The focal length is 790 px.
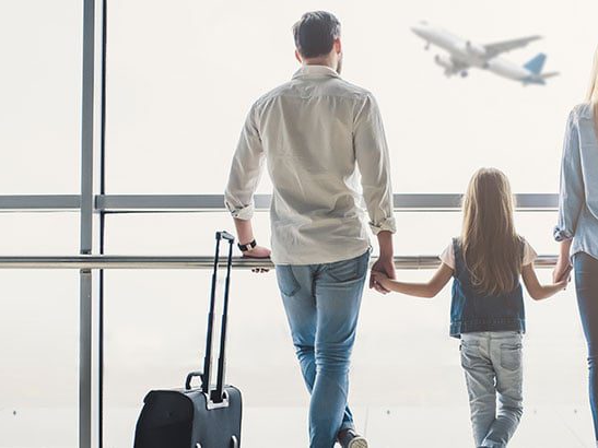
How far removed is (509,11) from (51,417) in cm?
263

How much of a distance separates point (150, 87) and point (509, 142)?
1.55 m

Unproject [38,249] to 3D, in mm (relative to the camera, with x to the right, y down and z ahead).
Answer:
(-1058, 105, 3369)

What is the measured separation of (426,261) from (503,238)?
0.86 feet

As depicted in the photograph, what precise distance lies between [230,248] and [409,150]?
1214 millimetres

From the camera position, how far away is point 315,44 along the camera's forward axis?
227 cm

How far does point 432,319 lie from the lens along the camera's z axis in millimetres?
3498

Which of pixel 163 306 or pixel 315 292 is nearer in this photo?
pixel 315 292

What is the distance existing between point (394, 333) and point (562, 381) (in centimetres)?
75

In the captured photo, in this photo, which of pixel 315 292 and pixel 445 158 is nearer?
pixel 315 292

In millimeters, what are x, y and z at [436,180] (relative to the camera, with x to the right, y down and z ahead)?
(553, -173, 3135)

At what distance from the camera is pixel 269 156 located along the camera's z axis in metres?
2.31

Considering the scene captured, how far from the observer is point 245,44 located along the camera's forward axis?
351cm

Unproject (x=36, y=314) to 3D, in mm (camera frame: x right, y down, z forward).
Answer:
(-1079, 374, 3409)

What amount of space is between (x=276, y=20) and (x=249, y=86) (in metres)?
0.34

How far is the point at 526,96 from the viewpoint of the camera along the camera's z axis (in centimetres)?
327

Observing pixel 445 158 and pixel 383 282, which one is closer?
pixel 383 282

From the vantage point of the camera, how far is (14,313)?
3.49m

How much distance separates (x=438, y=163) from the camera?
3.35m

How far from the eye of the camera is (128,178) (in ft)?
10.7

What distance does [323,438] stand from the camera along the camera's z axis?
7.14ft
